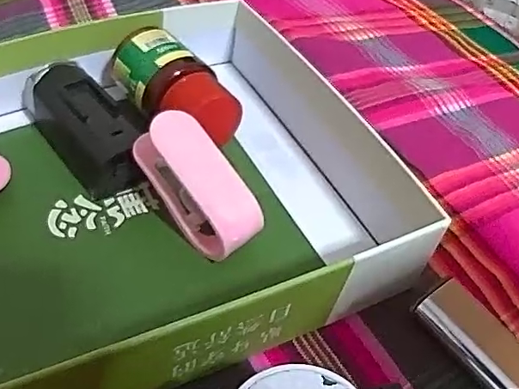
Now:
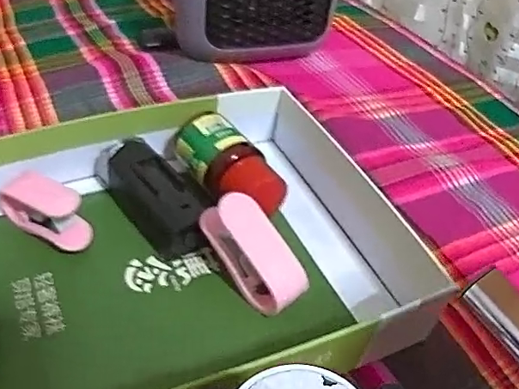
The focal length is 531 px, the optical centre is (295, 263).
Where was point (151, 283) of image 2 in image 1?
[77, 227]
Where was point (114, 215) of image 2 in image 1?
[40, 151]
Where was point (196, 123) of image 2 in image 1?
[135, 39]
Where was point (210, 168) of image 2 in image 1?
[148, 88]
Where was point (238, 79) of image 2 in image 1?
out of view
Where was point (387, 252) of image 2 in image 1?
[363, 181]
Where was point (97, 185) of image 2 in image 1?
[24, 118]
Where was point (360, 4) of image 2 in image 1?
out of view
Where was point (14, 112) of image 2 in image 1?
out of view
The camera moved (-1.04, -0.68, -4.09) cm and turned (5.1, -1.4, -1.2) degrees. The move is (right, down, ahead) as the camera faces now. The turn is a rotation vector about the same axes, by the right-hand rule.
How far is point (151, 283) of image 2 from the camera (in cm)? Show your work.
Same point in image 1: (77, 227)
Lens distortion: too large to triangulate
Depth ≈ 21.2 cm
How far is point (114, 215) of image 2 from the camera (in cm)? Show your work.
Same point in image 1: (40, 151)
Lens distortion: too large to triangulate
Depth ≈ 23.3 cm
